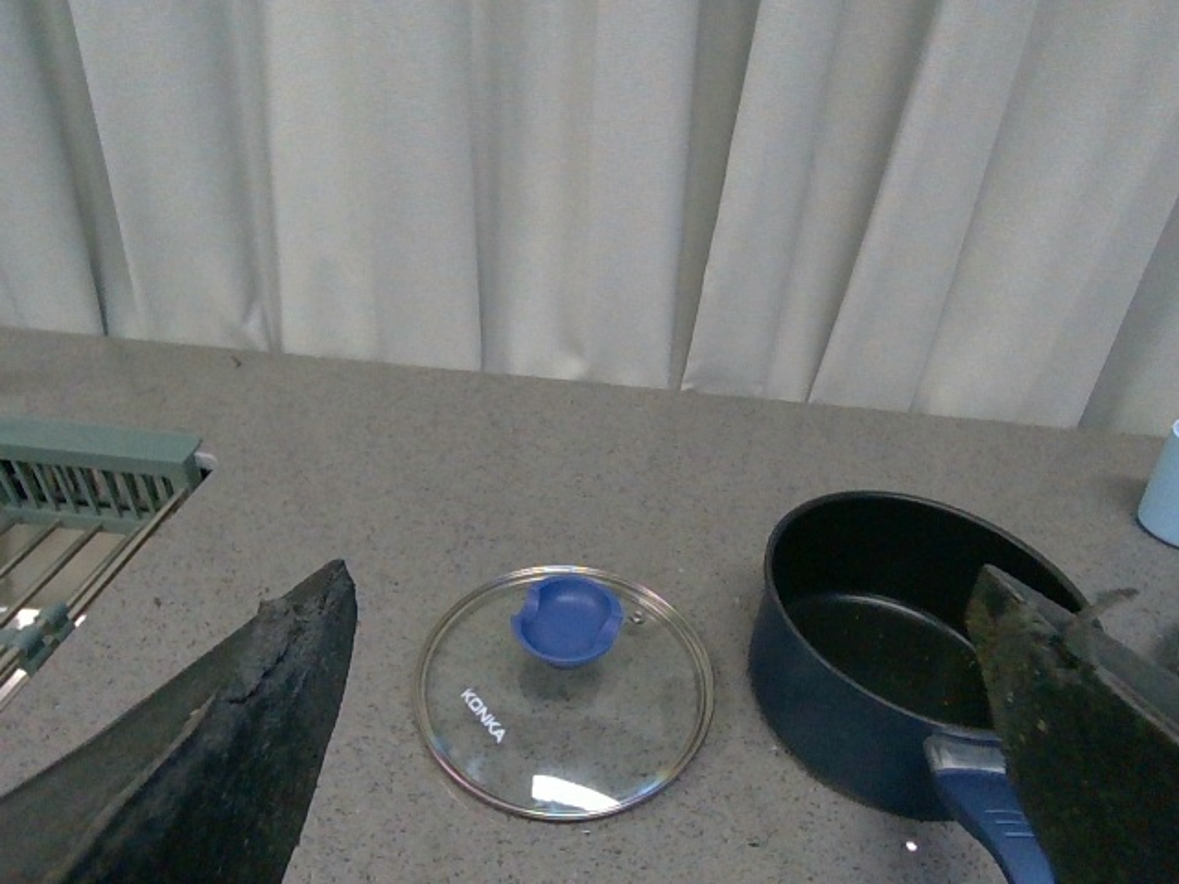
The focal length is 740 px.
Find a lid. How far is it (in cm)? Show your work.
Position in the image: (562, 691)
Endpoints: (413, 694), (713, 694)
Apparent span = 713 − 413 = 300 px
True span ≈ 16.9 cm
Distance = focal length × true span ÷ apparent span = 740 × 16.9 ÷ 300 = 41.7 cm
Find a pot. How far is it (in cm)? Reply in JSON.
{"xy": [848, 739], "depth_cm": 35.1}
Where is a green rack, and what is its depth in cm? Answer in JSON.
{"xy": [93, 483], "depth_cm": 61.3}
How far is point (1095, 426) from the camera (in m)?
0.733
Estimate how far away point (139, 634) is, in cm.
43.4
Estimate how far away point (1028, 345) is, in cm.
67.0
